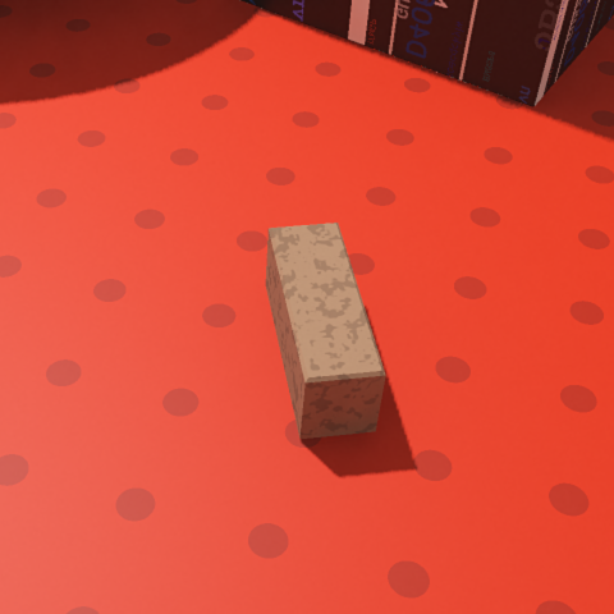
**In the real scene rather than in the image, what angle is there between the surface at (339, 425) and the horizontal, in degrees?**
Around 90 degrees

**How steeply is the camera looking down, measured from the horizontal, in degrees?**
Around 45 degrees

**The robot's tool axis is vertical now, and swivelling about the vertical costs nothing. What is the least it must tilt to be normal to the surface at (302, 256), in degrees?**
Around 0 degrees

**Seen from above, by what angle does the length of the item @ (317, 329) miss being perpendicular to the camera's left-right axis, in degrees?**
Around 14 degrees

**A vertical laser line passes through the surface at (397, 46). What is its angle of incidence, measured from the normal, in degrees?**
Around 90 degrees

